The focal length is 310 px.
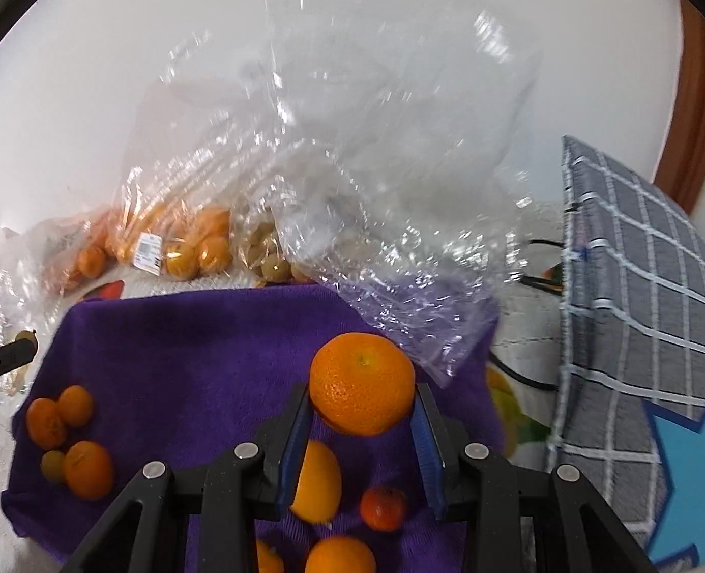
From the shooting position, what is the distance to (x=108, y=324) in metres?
0.192

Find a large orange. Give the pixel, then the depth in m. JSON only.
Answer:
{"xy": [363, 383], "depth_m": 0.101}

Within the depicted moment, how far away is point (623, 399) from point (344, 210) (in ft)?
0.658

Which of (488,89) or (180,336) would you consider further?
(488,89)

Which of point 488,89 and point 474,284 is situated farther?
point 488,89

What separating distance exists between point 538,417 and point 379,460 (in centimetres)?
9.6

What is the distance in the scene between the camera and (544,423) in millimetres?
144

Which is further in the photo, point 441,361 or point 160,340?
point 160,340

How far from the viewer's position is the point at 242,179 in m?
0.228

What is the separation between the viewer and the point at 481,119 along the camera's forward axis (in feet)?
0.888

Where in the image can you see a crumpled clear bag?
(381, 195)

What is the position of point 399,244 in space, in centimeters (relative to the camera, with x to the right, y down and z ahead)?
(2.4, -2.2, 16.3)

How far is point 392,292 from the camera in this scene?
15.7 cm

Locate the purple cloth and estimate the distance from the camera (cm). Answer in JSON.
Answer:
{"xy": [193, 353], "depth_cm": 18.9}

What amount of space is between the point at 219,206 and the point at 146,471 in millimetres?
237

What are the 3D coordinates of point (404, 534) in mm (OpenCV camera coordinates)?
(23, 110, 107)

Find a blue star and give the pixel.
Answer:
(696, 483)

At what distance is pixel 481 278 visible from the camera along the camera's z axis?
0.135 metres

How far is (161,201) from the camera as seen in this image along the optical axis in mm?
261

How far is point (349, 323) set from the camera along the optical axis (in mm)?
170

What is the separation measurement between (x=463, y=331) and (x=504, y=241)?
45mm
